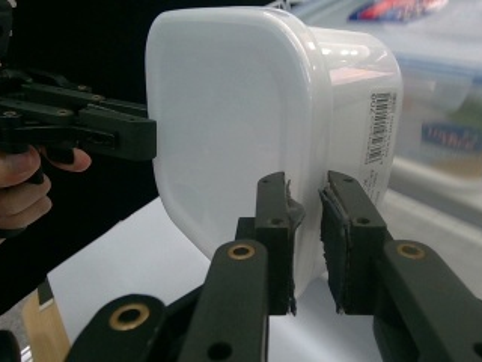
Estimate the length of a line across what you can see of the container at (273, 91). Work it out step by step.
Physical size ≈ 13.3 cm
Edges: (158, 132), (390, 166)
Apparent size = sqrt((390 - 158)^2 + (166 - 132)^2) = 234 px
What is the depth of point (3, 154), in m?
0.179
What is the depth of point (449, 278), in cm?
6.1
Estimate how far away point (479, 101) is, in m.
0.138
